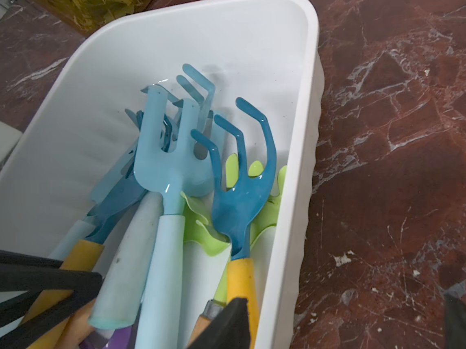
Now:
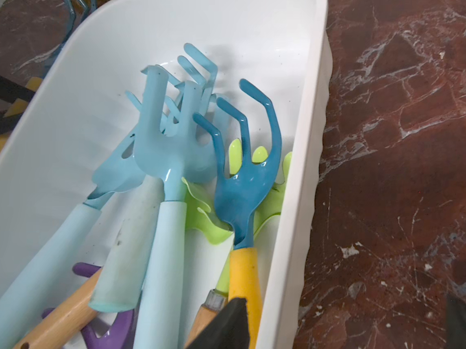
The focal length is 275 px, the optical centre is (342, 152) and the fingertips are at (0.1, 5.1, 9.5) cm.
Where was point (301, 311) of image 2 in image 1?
[297, 319]
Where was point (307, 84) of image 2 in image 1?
[300, 101]
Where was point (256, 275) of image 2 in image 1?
[253, 285]
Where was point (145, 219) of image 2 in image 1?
[144, 236]
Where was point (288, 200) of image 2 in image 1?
[283, 211]
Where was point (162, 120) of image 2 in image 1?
[161, 137]
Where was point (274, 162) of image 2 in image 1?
[269, 175]
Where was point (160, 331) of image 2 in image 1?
[159, 342]
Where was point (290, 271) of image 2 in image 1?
[285, 279]
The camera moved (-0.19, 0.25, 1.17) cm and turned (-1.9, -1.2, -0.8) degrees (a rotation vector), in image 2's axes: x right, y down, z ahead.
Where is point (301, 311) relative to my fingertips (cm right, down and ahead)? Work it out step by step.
Match in image 1: (297, 319)
Lens distortion: small
With the camera's turn undone = (297, 319) rotated by (1.9, 1.2, 0.8) degrees = (301, 306)
Disparity in y = 306 - 311 = -5 px, too small to triangulate
Estimated depth ~ 18.3 cm
Right of the camera ~ -2.7 cm
Down from the camera ~ 9.9 cm
Offset = (right, down, depth) - fingertips = (-2.7, 9.9, 18.3) - (0.1, 5.1, 9.5) = (-2.8, 4.8, 8.8) cm
Between the fingers? no
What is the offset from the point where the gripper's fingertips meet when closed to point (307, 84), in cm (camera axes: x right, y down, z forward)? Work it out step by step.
Match in image 1: (300, 101)
Lens distortion: small
With the camera's turn undone = (300, 101) rotated by (1.9, 1.2, 0.8) degrees = (306, 91)
Disparity in y = 91 - 84 = 7 px, too small to triangulate
Estimated depth ~ 15.9 cm
Right of the camera ~ -2.1 cm
Down from the camera ~ -3.7 cm
Offset = (right, down, depth) - fingertips = (-2.1, -3.7, 15.9) - (0.1, 5.1, 9.5) = (-2.2, -8.8, 6.4) cm
Between the fingers? no
